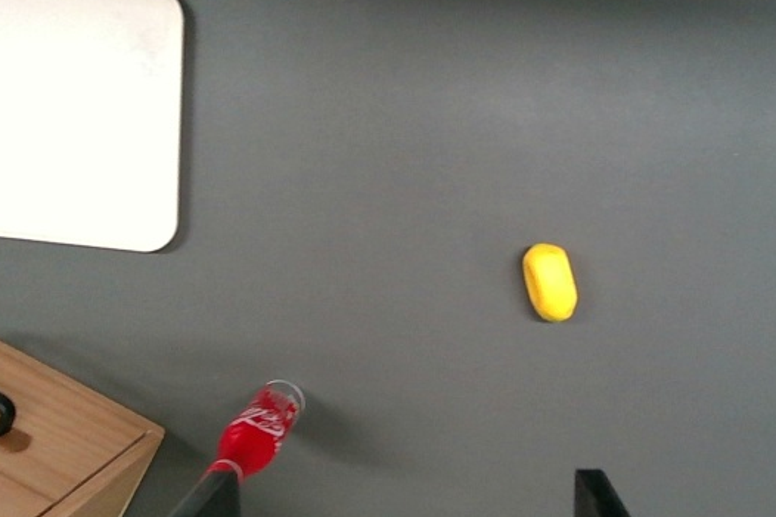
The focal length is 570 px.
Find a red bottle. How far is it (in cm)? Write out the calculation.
Pixel: (250, 440)
Endpoints: (236, 420), (279, 445)
Span in pixels = √((279 - 236)² + (445 - 420)²) = 50 px
Actual span ≈ 4.6 cm
Depth = focal length × actual span / span in pixels = 570 × 4.6 / 50 = 52.4 cm
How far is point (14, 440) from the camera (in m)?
0.502
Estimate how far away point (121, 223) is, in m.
0.596
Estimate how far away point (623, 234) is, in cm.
60.3
